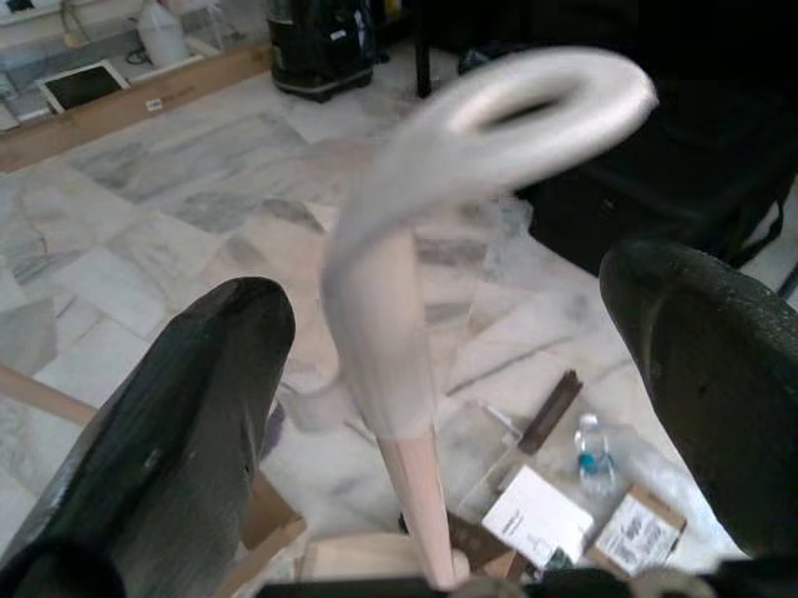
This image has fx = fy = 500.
### What size is the small bottle located at (596, 467) along its longest edge?
4.9 inches end to end.

### Give me the depth of the small bottle located at (596, 467).
Its depth is about 29.3 inches.

